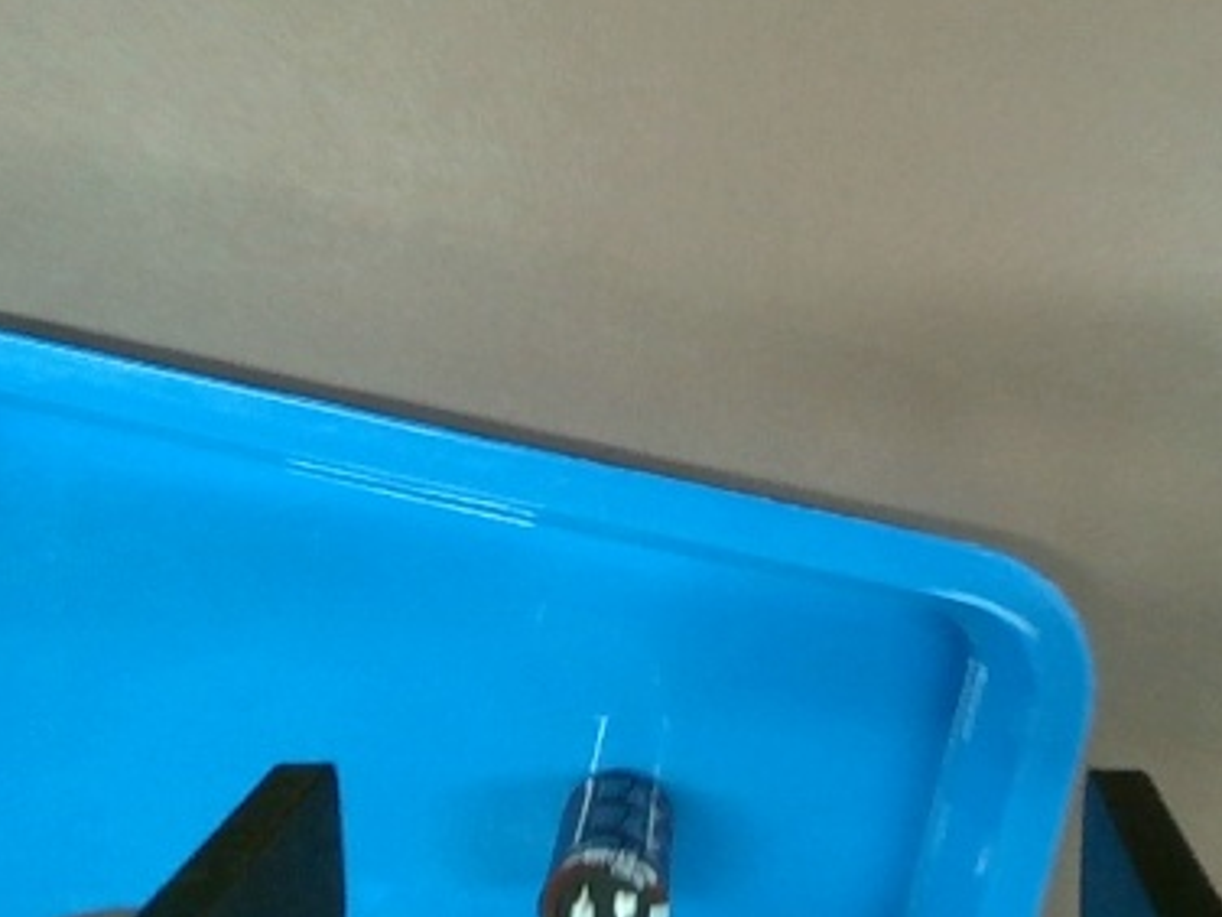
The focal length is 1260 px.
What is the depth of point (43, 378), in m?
0.286
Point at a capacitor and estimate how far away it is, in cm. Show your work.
Location: (609, 866)
Endpoints: (550, 868), (671, 868)
Span in the image = 671 - 550 = 121 px
Actual span ≈ 2.8 cm
Depth = focal length · actual span / span in the image = 1260 · 2.8 / 121 = 29.2 cm
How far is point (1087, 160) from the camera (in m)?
0.327
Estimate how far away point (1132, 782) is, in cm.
14.4
